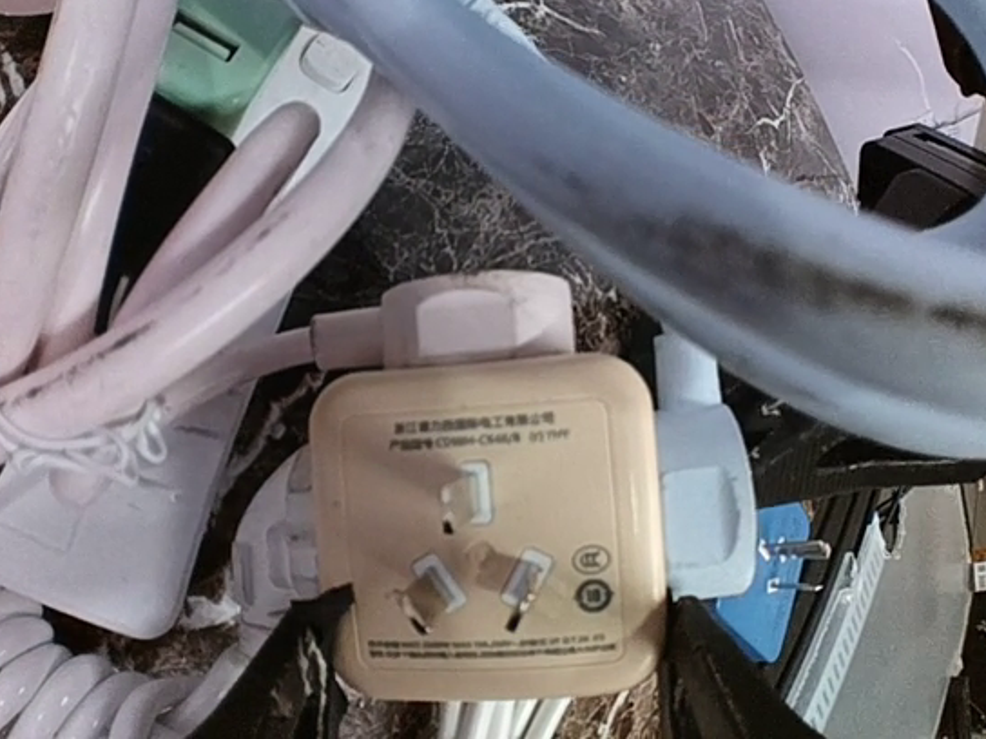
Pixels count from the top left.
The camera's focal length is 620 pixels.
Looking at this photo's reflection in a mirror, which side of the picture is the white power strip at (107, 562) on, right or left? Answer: Right.
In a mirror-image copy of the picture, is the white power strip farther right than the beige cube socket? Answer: Yes.
